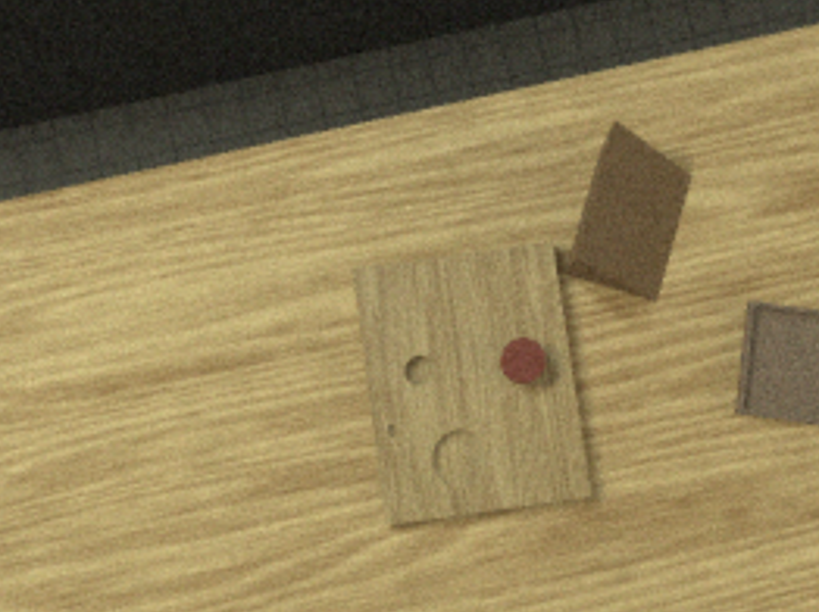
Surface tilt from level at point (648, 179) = 49°
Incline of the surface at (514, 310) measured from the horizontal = 0°
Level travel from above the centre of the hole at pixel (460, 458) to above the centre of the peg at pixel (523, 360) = 8.8 centimeters
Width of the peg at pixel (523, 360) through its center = 3.4 centimeters
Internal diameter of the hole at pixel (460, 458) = 4.4 centimeters
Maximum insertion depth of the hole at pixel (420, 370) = 1.0 centimeters
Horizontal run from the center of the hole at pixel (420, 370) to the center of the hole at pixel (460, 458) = 7.4 centimeters
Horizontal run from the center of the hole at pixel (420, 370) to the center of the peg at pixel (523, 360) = 7.9 centimeters
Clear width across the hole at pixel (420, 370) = 2.4 centimeters
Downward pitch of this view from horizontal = 83°
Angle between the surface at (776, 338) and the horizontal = 0°
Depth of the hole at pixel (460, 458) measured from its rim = 0.7 centimeters
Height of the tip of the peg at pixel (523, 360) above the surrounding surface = 2.0 centimeters
